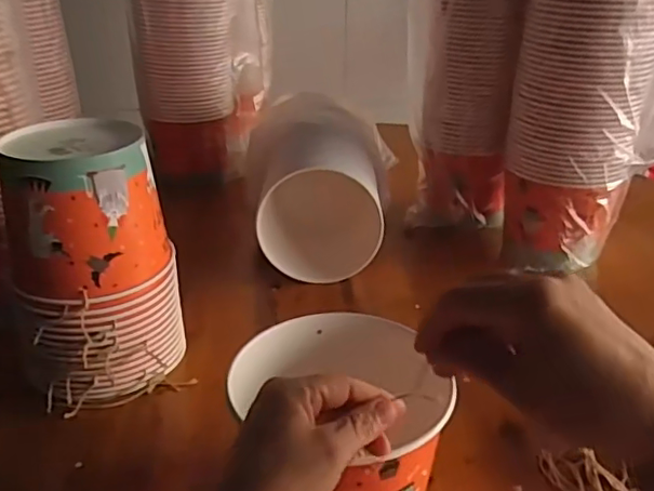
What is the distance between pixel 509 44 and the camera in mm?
826

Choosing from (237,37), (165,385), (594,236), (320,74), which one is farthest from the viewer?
(320,74)

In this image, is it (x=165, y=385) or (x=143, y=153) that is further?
(x=165, y=385)

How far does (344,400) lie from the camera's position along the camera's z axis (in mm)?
352

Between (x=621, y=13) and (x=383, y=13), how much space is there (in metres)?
0.974

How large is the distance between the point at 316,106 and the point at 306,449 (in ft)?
2.343

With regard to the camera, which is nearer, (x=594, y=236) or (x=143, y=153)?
(x=143, y=153)

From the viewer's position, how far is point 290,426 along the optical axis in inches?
12.53

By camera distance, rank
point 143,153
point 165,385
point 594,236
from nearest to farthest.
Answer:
point 143,153
point 165,385
point 594,236

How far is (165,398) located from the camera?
0.630 metres

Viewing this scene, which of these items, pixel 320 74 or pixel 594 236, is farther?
pixel 320 74

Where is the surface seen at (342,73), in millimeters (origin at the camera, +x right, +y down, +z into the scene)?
(42, -476, 1692)

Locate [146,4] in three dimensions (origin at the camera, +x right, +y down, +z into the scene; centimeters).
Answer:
(-29.5, -39.3, 100.3)

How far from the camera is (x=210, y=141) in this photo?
45.65 inches

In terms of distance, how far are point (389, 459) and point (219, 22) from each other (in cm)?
86.2

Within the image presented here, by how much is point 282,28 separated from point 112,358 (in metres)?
1.274

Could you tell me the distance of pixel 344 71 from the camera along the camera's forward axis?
1689 mm

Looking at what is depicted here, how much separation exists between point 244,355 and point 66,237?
8.47 inches

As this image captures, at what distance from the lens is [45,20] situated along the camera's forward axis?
863mm

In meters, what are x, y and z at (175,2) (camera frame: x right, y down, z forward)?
(-0.242, -0.388, 0.980)

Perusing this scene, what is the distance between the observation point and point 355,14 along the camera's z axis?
1.609 meters

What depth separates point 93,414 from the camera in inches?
23.94

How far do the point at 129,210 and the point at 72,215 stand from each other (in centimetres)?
5.0
